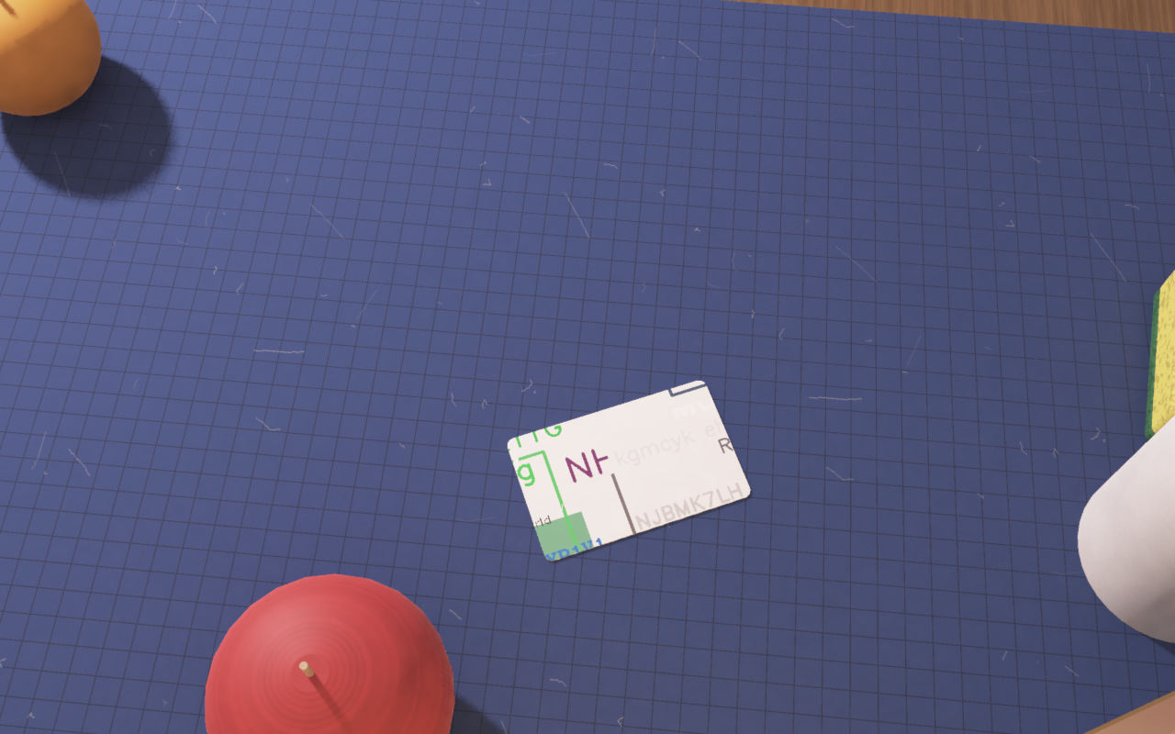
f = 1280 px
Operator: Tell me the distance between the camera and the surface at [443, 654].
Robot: 43.3 cm
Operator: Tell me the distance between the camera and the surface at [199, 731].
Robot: 46.7 cm
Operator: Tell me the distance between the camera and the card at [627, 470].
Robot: 51.1 cm
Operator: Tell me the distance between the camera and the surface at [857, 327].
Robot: 54.1 cm
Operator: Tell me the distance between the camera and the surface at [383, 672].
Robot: 40.5 cm
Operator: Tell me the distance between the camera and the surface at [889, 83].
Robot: 59.7 cm
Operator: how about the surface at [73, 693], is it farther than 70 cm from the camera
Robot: No
